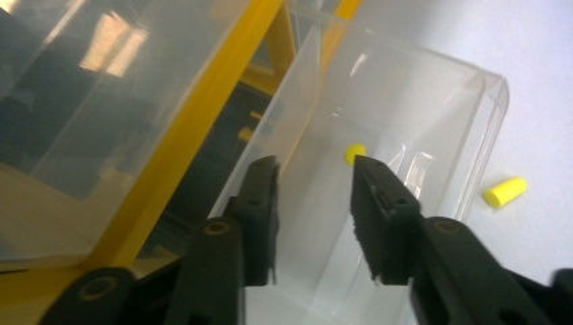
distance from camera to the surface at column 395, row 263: 8 cm
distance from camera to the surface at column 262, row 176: 9 cm
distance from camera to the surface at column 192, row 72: 9 cm
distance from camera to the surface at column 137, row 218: 9 cm
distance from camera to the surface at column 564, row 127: 20 cm
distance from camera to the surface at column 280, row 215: 20 cm
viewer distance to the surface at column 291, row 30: 13 cm
